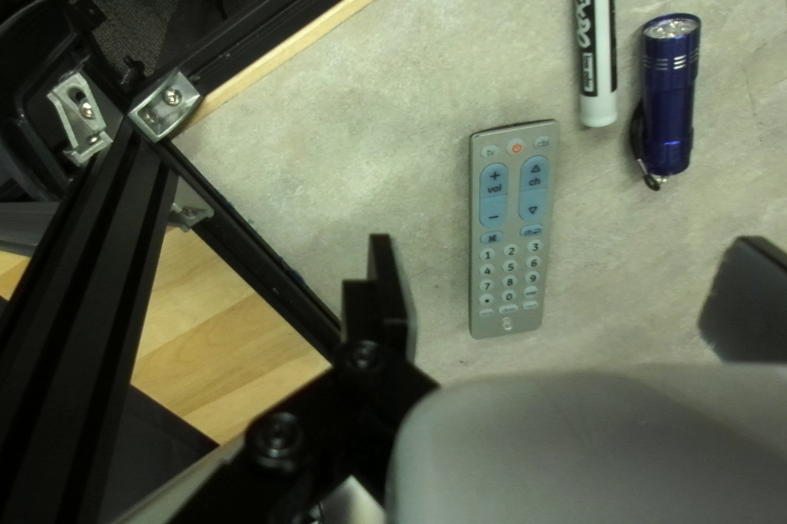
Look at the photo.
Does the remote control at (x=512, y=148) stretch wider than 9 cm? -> No
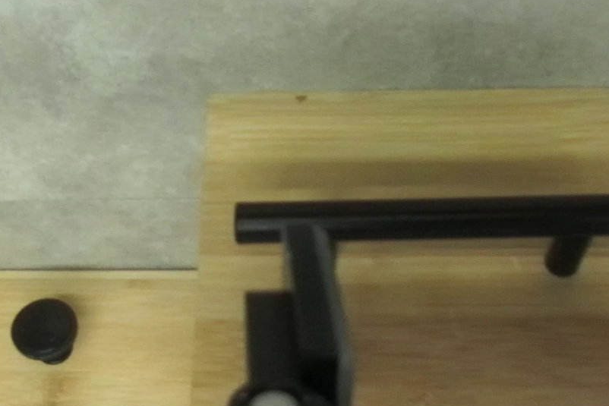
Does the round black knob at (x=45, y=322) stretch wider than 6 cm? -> No
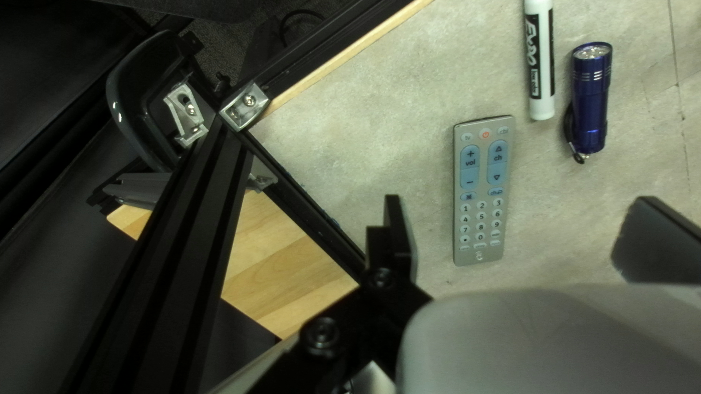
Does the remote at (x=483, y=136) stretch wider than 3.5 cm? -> Yes
